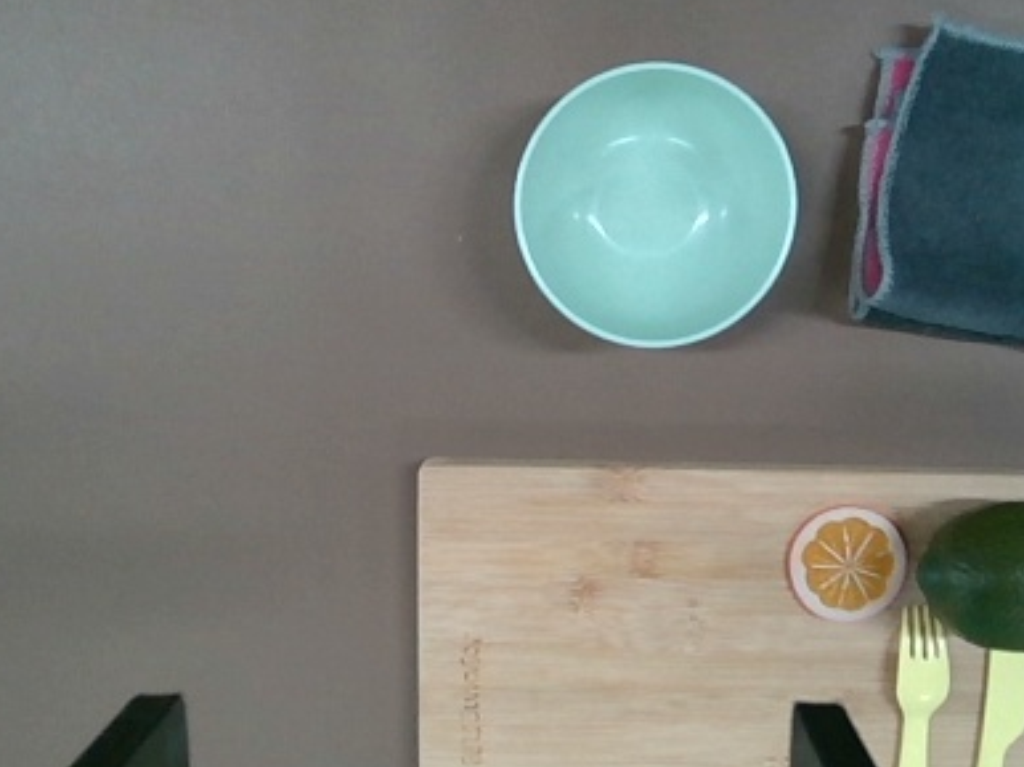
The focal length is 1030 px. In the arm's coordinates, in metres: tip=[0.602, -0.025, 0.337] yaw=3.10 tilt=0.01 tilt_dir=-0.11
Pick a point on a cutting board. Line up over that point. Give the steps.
Cutting board: at (622, 648)
Going straight down, the gripper lands at: (544, 397)
Offset right in the image ~ 0.037 m
Offset up in the image ~ -0.125 m
Image right, in the arm's axes = (cos(yaw), sin(yaw)) = (cos(3.10), sin(3.10)) = (-0.999, 0.042)
Image up, in the arm's axes = (-sin(yaw), cos(yaw)) = (-0.042, -0.999)
Move = offset right * image right + offset up * image up = 0.037 * (-0.999, 0.042) + (-0.125) * (-0.042, -0.999) = (-0.032, 0.126) m
New position = tip + move = (0.602, -0.025) + (-0.032, 0.126) = (0.570, 0.101) m
Distance to move = sqrt((-0.032)**2 + 0.126**2) = 0.130 m
Lined up already (within 0.02 m)? 0.130 >= 0.02, so no
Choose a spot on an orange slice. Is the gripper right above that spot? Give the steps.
Orange slice: at (844, 563)
Going straight down, the gripper lands at: (544, 397)
Offset right in the image ~ 0.144 m
Offset up in the image ~ -0.080 m
Image right, in the arm's axes = (cos(yaw), sin(yaw)) = (cos(3.10), sin(3.10)) = (-0.999, 0.042)
Image up, in the arm's axes = (-sin(yaw), cos(yaw)) = (-0.042, -0.999)
Move = offset right * image right + offset up * image up = 0.144 * (-0.999, 0.042) + (-0.080) * (-0.042, -0.999) = (-0.140, 0.086) m
New position = tip + move = (0.602, -0.025) + (-0.140, 0.086) = (0.462, 0.061) m
Distance to move = sqrt((-0.140)**2 + 0.086**2) = 0.164 m
Lined up (within 0.02 m)? 0.164 >= 0.02, so no
